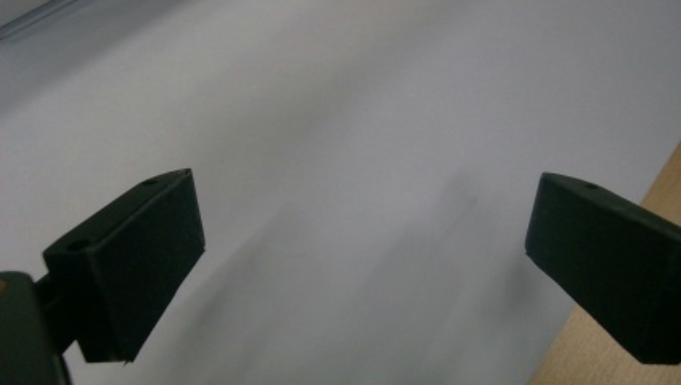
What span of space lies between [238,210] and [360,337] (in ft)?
0.199

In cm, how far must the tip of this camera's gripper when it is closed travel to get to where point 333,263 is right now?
2.6

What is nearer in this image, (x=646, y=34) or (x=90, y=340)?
(x=90, y=340)

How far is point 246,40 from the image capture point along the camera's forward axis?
16.2cm

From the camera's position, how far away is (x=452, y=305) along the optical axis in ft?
0.371

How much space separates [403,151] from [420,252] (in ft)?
0.134

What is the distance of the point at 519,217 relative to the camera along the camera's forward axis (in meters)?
0.126

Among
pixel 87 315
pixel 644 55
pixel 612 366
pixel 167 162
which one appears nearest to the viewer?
pixel 87 315

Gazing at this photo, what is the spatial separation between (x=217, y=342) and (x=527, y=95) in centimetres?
15.5

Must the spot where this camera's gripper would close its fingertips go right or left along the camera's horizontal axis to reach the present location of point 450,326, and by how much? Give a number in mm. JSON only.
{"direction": "right", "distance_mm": 25}

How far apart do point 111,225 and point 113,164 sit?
8.4 centimetres

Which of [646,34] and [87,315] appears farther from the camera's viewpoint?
[646,34]

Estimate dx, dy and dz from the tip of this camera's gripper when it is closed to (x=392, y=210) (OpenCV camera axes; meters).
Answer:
(0.009, 0.005, 0.015)

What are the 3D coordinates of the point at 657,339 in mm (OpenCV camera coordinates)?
(56, 26, 61)

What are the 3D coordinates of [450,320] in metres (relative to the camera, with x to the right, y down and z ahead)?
(0.035, 0.041, 0.111)

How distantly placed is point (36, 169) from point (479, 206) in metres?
0.169

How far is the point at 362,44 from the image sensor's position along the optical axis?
16.2 cm

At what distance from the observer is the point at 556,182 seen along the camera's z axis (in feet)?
0.266

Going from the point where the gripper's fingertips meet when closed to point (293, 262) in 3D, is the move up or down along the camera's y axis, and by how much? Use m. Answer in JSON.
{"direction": "down", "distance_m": 0.022}

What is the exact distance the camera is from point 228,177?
0.132 meters

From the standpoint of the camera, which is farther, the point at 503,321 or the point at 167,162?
the point at 167,162

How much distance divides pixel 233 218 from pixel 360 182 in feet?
0.158

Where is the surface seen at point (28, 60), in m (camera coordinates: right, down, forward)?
(-0.140, -0.060, 0.155)

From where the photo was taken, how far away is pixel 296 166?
134 millimetres

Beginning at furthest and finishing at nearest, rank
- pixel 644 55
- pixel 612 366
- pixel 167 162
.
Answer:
pixel 644 55 > pixel 167 162 > pixel 612 366

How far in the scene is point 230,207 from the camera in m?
0.127

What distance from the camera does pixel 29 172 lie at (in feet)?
0.433
